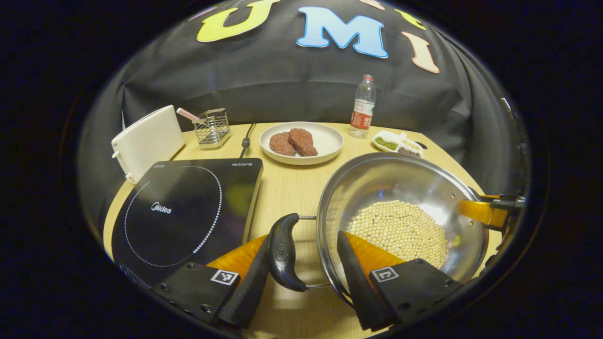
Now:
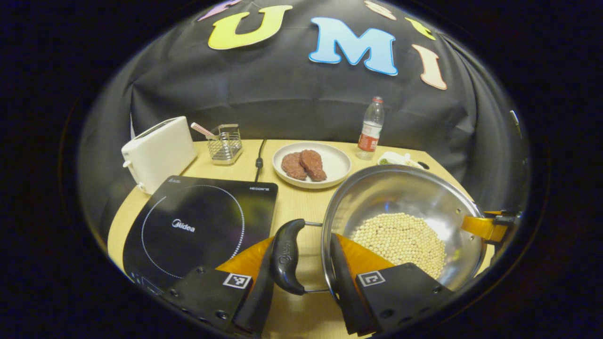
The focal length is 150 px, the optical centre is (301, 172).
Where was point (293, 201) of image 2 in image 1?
[280, 179]
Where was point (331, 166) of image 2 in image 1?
[323, 143]
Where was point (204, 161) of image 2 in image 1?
[192, 147]
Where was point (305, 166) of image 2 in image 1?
[294, 143]
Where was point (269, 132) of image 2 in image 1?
[258, 116]
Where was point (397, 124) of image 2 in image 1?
[391, 104]
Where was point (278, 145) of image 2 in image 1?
[266, 127]
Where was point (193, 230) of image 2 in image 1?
[169, 211]
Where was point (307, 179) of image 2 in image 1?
[296, 155]
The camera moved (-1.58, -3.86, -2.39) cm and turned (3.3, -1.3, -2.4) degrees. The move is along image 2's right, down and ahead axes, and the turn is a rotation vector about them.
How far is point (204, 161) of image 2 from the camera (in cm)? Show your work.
Match in image 1: (192, 147)
Lens distortion: too large to triangulate
Depth ≈ 43.1 cm
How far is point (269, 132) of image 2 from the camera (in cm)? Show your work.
Match in image 1: (258, 116)
Lens distortion: too large to triangulate
Depth ≈ 55.3 cm
